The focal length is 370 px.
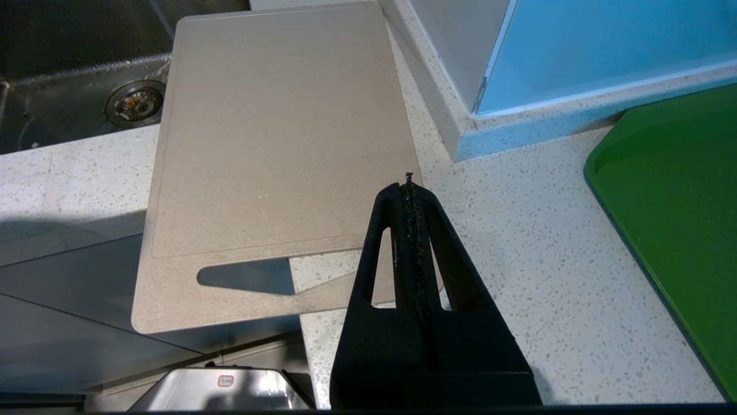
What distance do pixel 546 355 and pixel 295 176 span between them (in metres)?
0.251

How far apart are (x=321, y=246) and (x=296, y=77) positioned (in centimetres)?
19.8

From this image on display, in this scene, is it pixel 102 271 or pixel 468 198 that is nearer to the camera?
pixel 468 198

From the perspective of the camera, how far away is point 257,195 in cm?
33.2

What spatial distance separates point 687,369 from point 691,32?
0.259 meters

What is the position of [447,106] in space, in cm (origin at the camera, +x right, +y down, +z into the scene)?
(6.5, -9.1, 32.0)

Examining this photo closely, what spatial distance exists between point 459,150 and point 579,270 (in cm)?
14.0

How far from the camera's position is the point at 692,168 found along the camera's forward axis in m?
0.337

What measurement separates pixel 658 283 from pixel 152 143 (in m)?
0.465

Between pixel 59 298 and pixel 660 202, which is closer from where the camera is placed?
pixel 660 202

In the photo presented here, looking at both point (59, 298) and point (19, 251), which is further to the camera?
point (59, 298)

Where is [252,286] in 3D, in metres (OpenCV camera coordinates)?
(-0.099, 0.063, 0.303)

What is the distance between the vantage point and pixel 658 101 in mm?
343

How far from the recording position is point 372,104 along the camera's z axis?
37.5 cm

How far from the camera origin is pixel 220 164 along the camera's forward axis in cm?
34.7

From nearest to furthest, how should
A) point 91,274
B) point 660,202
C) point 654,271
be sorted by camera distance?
point 654,271 → point 660,202 → point 91,274

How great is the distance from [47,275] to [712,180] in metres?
0.680

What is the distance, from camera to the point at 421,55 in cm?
34.3

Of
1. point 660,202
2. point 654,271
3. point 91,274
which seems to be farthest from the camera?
point 91,274

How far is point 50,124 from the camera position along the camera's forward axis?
0.640 m

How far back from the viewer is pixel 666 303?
0.277 metres

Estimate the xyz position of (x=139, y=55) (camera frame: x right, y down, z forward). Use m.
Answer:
(-0.449, -0.300, 0.696)

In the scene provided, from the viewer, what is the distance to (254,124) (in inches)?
14.46
